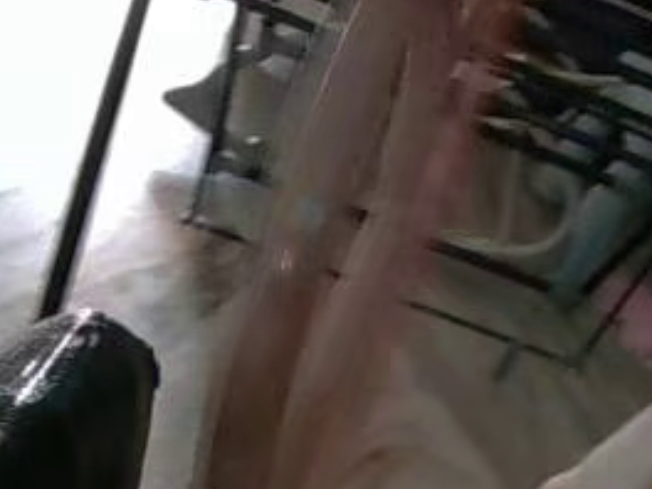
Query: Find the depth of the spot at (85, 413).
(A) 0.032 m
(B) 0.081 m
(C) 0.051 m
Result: (B) 0.081 m
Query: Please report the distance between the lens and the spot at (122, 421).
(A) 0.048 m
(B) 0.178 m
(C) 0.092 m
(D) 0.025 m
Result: (C) 0.092 m
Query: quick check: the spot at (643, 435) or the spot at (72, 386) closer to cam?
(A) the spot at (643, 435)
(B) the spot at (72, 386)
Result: (B) the spot at (72, 386)
